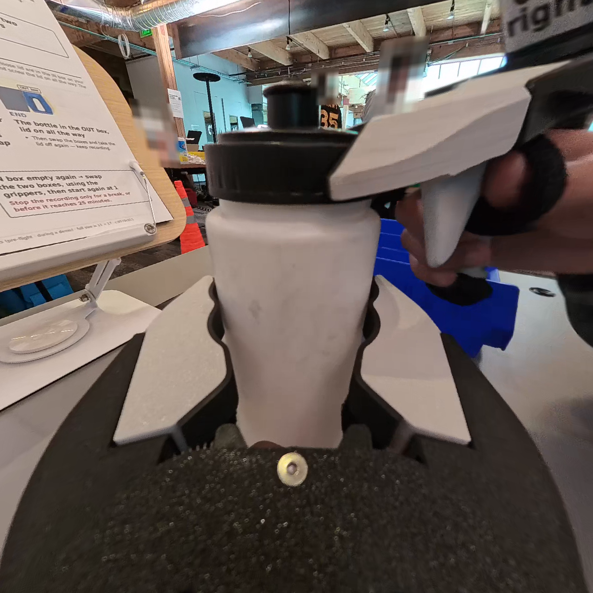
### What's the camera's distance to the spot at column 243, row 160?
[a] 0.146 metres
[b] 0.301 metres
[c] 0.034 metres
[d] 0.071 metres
d

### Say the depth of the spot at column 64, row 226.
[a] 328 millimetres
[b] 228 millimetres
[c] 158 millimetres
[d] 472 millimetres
b

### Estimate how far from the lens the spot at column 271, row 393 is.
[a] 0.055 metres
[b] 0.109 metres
b

